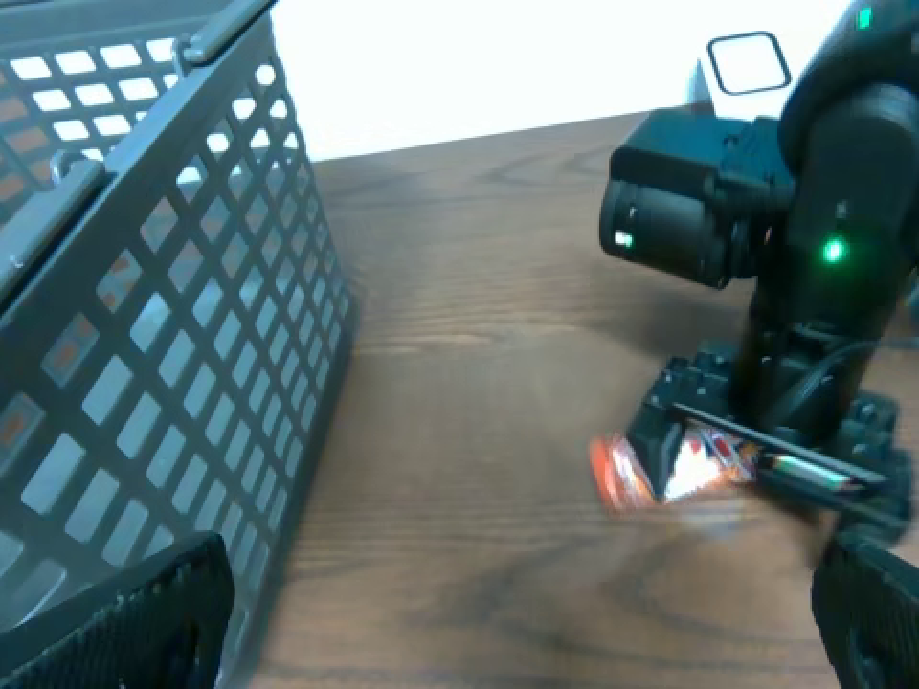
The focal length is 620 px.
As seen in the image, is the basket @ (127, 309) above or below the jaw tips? above
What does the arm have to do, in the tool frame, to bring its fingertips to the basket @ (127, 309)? left 151 millimetres, down 21 millimetres, forward 150 millimetres
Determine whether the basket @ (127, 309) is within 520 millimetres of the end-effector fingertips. yes
